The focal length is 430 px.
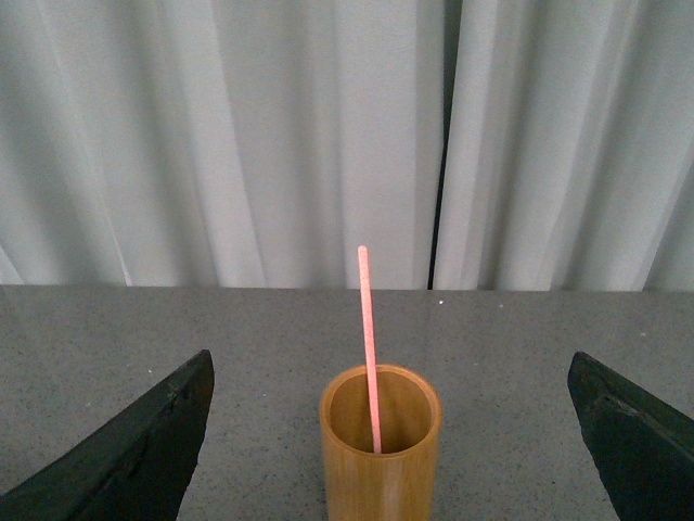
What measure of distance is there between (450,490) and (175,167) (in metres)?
0.520

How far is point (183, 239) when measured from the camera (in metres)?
0.655

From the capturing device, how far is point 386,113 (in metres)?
0.504

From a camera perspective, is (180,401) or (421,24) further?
(421,24)

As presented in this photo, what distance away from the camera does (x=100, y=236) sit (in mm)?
669

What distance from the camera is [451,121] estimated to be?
52.0 centimetres

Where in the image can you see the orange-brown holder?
(380,447)

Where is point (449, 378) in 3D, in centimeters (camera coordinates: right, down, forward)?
(11.5, 12.6, 48.6)

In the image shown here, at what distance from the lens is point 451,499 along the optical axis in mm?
363

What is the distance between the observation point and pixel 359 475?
26.4 centimetres

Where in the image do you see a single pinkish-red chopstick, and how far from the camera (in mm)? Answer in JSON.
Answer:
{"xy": [369, 342], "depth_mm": 306}

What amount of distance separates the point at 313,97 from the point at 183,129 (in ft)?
0.584

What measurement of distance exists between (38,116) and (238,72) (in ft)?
1.007

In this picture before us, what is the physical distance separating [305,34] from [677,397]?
572 millimetres

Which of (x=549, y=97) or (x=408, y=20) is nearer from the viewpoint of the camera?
(x=408, y=20)

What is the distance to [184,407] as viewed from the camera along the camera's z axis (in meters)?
0.084

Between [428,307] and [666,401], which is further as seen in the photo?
[428,307]

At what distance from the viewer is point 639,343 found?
0.531 metres

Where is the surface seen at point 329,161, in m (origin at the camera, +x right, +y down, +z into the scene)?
(-0.025, -0.140, 0.576)
